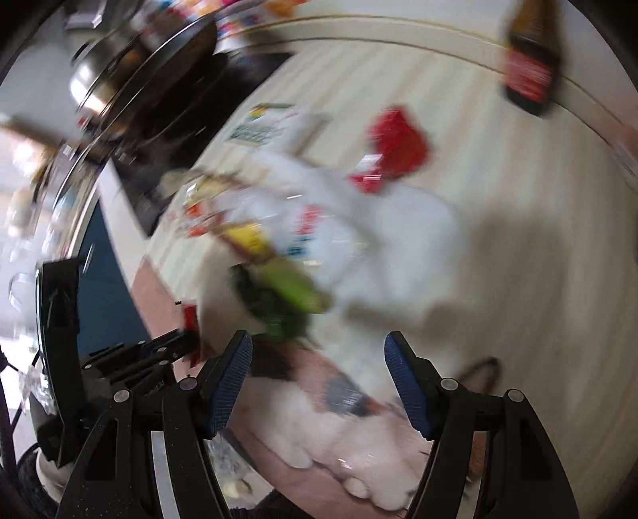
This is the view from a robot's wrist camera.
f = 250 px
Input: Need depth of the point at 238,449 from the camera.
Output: 194 mm
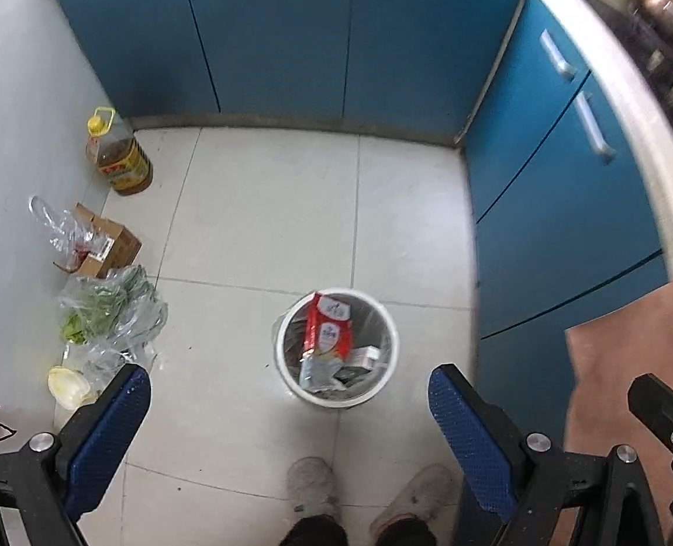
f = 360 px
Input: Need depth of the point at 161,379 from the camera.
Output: 890 mm
